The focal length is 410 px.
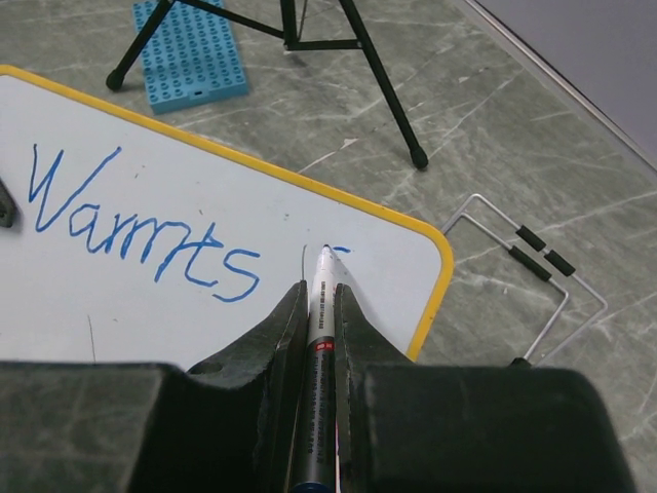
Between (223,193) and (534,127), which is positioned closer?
(223,193)

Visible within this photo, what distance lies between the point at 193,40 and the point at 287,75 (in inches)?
5.47

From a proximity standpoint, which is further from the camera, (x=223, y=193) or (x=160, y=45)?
(x=160, y=45)

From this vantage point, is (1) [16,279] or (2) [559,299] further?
(2) [559,299]

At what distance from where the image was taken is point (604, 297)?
449 mm

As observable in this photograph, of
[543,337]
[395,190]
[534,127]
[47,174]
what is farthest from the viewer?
[534,127]

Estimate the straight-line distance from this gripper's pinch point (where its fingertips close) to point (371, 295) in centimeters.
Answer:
6.3

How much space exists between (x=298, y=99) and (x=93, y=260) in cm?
37.0

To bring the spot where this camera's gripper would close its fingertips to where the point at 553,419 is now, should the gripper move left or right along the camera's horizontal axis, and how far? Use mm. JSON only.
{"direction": "right", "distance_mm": 22}

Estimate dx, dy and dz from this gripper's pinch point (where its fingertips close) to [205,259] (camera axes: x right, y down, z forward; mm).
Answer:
(-72, -10, 91)

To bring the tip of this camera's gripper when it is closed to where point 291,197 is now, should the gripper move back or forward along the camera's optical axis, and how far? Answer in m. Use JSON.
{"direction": "forward", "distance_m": 0.070}

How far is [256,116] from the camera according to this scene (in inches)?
20.90

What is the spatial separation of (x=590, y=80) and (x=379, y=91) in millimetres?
289

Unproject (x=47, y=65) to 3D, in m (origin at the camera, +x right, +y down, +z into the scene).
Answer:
(-0.402, -0.250, 0.557)

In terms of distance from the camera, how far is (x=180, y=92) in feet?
1.701

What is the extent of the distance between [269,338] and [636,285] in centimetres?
50.9

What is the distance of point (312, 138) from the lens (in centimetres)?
52.0

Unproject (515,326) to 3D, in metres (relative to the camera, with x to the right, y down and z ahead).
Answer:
(0.194, 0.088, 0.433)

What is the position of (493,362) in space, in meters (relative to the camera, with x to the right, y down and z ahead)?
(0.163, 0.122, 0.418)

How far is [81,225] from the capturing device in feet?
0.812

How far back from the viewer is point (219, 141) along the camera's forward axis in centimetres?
51.5

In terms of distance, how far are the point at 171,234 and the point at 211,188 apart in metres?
0.040

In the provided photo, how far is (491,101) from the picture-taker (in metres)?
0.551

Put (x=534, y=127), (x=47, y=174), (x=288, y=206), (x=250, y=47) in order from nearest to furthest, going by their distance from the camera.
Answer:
1. (x=288, y=206)
2. (x=47, y=174)
3. (x=534, y=127)
4. (x=250, y=47)

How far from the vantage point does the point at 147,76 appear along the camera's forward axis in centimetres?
53.0

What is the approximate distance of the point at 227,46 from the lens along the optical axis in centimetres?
55.1

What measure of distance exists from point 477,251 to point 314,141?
0.795ft
